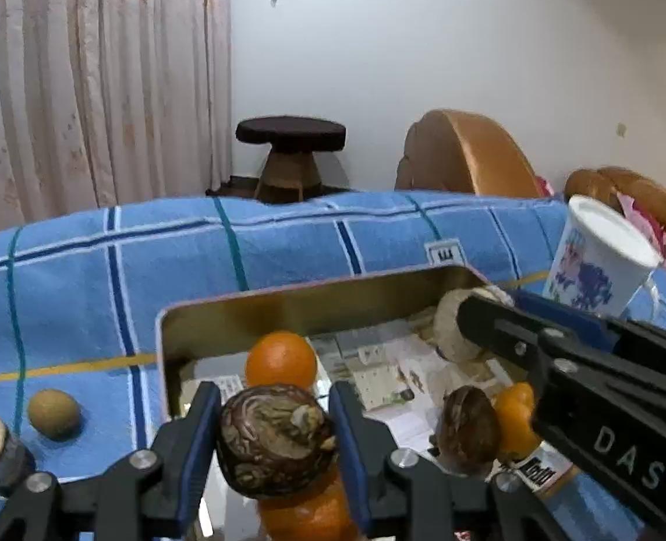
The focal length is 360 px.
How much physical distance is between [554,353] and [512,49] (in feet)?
8.585

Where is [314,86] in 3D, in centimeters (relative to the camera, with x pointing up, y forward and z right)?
(121.8, 213.8, -7.9)

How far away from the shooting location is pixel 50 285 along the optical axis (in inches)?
6.76

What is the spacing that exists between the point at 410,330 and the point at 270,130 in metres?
1.712

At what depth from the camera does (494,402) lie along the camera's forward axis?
0.558 feet

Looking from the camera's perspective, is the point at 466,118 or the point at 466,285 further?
the point at 466,118

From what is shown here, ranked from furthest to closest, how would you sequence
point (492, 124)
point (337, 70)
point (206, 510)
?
point (337, 70) > point (492, 124) > point (206, 510)

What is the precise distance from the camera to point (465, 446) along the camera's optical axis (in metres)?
0.141

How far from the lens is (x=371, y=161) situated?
239.6cm

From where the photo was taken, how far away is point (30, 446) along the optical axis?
118 millimetres

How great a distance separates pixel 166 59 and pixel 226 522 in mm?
1935

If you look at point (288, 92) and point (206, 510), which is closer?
point (206, 510)

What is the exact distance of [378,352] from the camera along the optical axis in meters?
0.219

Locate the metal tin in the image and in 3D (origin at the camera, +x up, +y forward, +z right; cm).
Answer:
(284, 306), at (-2.0, 19.5, -2.6)

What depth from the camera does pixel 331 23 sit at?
190.4 centimetres

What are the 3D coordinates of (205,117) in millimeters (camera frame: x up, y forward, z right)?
(927, 1882, -716)

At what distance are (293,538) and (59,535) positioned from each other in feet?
0.255

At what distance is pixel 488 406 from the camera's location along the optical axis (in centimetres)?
15.7

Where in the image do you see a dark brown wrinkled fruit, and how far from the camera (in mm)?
[276,448], 90 mm

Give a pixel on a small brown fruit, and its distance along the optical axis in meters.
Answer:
(53, 413), 0.124 meters
